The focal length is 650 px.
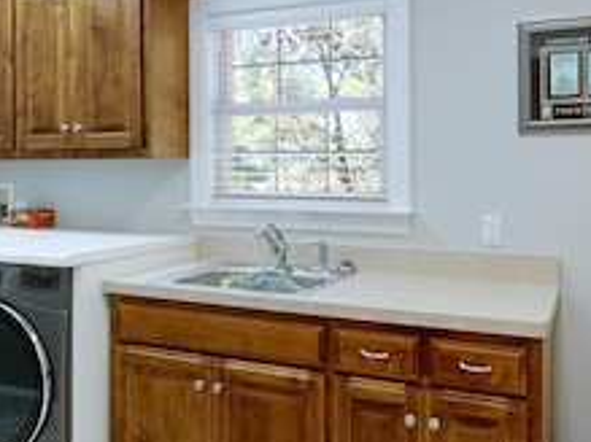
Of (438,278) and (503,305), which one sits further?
(438,278)

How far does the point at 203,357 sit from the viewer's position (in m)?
2.31

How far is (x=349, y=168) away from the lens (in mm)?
2795

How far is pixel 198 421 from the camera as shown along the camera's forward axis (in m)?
2.33

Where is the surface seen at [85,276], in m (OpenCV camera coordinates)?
(-0.75, 0.19, 2.40)

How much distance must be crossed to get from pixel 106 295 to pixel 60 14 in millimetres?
1330

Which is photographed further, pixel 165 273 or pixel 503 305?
pixel 165 273

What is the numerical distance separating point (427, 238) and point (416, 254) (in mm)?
78

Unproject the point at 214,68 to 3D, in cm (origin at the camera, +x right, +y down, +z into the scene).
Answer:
(-37, -72, 300)

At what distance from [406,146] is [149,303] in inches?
45.6

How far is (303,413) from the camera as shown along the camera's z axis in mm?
2158

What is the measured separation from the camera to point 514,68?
2.41 metres

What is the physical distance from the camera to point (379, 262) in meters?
2.68

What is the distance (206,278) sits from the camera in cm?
271

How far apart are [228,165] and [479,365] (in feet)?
5.15

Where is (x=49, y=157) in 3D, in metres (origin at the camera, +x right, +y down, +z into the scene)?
(-1.15, -0.31, 3.11)

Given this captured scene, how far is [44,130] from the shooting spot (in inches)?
120

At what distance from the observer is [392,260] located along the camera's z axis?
2.66 meters

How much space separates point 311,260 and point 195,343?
674 millimetres

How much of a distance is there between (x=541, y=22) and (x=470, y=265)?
0.96m
